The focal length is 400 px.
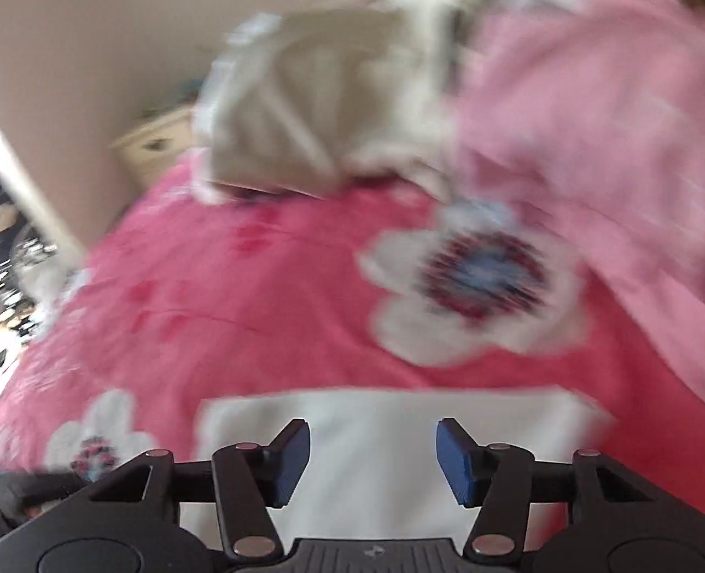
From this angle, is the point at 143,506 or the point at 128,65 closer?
the point at 143,506

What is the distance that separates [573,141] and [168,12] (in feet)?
5.663

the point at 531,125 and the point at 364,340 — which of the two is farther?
the point at 364,340

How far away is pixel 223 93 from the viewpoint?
1.701 feet

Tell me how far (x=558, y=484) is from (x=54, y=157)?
1806mm

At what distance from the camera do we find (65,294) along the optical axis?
0.660 m

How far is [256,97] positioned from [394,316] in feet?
1.180

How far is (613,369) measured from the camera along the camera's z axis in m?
0.240

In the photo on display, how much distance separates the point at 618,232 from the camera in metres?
0.253

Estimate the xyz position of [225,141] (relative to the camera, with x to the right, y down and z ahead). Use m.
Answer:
(-0.173, -0.200, 0.517)

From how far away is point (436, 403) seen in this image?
229 mm

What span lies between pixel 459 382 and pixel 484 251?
143 mm

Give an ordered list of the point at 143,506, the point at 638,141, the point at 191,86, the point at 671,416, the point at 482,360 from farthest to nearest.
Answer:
the point at 191,86, the point at 482,360, the point at 671,416, the point at 638,141, the point at 143,506

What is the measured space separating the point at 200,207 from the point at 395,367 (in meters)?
0.505

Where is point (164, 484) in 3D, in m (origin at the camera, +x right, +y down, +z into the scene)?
(-0.038, 0.038, 0.068)

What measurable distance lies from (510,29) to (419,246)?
0.750ft

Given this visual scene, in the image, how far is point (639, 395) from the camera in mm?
219

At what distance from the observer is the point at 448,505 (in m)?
0.181

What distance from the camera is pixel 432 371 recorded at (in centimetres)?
29.6

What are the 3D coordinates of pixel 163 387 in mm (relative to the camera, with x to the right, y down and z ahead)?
(-202, 103, 393)

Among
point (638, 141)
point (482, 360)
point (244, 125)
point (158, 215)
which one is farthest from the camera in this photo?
point (158, 215)

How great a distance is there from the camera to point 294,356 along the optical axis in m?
0.356

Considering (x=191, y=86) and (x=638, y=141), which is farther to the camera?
(x=191, y=86)
